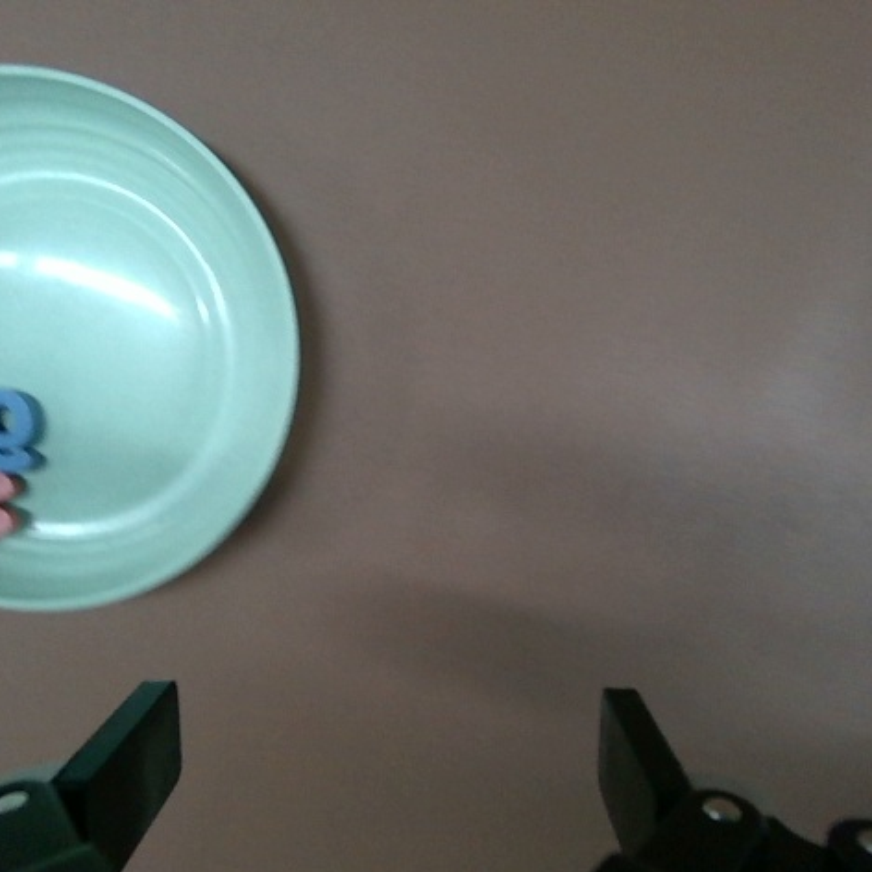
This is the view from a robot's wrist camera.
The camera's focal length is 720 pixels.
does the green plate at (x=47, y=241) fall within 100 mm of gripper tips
Nope.
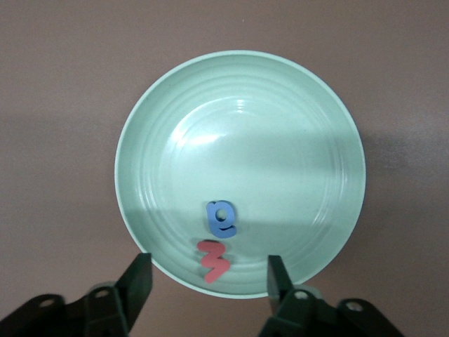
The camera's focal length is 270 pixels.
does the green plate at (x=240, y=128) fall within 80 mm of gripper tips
Nope.
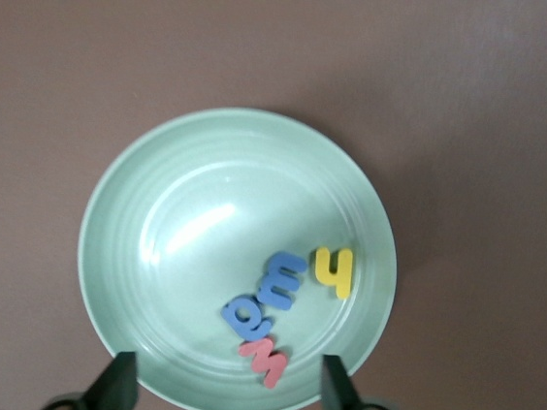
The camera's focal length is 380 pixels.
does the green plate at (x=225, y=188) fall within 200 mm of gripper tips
Yep.
